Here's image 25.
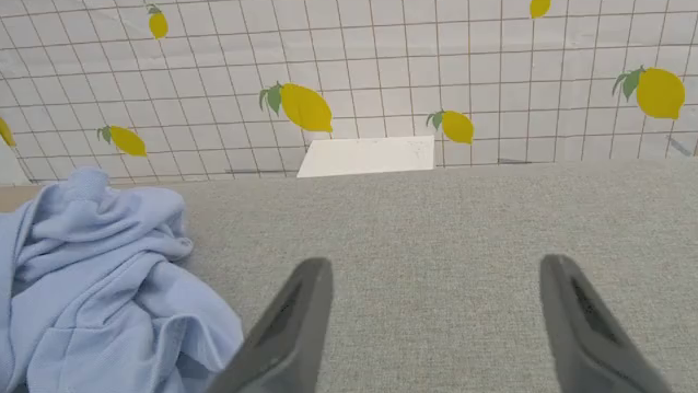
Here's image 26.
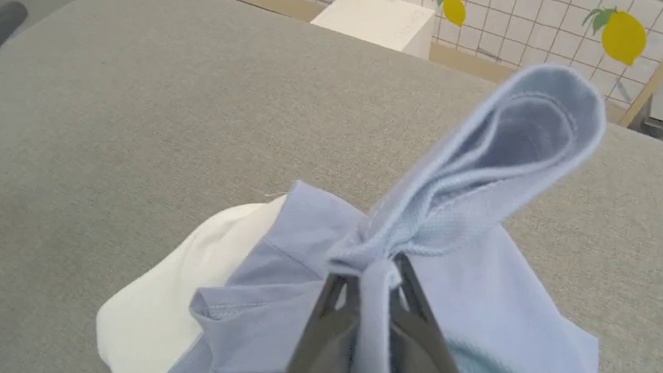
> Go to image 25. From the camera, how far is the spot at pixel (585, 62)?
32.1 in
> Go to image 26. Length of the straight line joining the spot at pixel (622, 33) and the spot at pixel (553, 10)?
5.1 in
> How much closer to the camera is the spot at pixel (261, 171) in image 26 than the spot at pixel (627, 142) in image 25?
21.0 in
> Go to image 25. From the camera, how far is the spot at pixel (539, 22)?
31.3 in
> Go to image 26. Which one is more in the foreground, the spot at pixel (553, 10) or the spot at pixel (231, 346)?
the spot at pixel (231, 346)
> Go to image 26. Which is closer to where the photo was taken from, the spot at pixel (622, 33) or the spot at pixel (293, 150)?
the spot at pixel (293, 150)
